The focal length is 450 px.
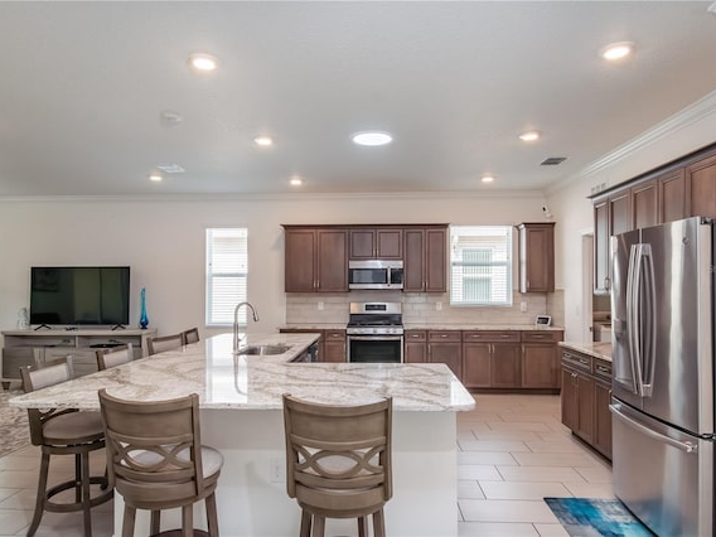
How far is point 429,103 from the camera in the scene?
3249 mm

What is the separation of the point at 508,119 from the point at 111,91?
289 centimetres

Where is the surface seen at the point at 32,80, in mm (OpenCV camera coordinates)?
(-2072, -1198, 2840)

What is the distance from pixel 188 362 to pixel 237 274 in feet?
12.2

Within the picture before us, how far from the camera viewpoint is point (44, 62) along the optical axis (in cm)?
261

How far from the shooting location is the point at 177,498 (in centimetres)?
192

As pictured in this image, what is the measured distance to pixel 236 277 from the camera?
676 cm

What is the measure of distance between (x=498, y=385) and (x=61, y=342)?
616 centimetres

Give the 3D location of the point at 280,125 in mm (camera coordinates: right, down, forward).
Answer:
(-636, -1171, 3697)

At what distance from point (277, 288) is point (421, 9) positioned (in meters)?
5.02

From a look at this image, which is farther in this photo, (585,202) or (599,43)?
(585,202)

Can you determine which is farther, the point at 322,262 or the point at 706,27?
the point at 322,262

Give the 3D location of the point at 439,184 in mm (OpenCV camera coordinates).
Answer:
(1078, -1115, 6054)

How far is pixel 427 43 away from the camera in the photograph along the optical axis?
242cm

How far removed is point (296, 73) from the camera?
276 cm

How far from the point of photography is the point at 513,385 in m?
6.05

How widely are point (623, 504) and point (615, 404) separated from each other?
25.6 inches

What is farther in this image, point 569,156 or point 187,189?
point 187,189

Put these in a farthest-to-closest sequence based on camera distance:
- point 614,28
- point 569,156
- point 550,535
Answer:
1. point 569,156
2. point 550,535
3. point 614,28

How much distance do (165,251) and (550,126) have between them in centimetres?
546

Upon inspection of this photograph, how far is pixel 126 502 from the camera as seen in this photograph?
6.45 ft

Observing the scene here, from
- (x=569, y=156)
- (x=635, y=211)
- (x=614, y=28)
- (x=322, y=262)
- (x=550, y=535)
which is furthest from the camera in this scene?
(x=322, y=262)

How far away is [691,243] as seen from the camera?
7.75ft
